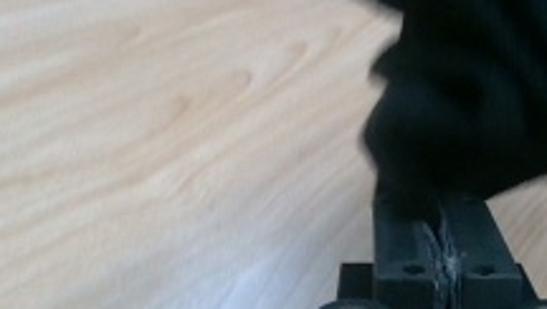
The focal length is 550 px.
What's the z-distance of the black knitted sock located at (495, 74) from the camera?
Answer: ~9.3 cm
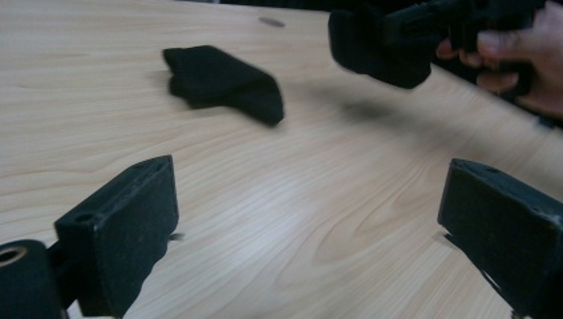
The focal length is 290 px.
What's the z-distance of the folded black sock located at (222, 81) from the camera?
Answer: ~25.2 cm
